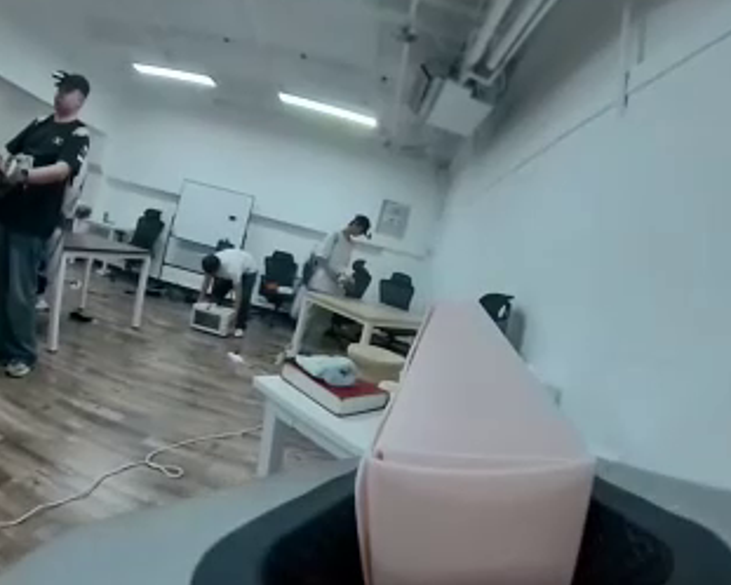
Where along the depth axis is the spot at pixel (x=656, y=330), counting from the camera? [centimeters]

84.6

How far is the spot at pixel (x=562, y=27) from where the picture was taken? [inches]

80.5

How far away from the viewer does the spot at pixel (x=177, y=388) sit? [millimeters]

2529

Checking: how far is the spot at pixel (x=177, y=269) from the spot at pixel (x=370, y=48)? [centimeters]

448.1

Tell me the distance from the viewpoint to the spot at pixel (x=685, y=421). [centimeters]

66.7

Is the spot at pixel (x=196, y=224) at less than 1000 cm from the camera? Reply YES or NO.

YES

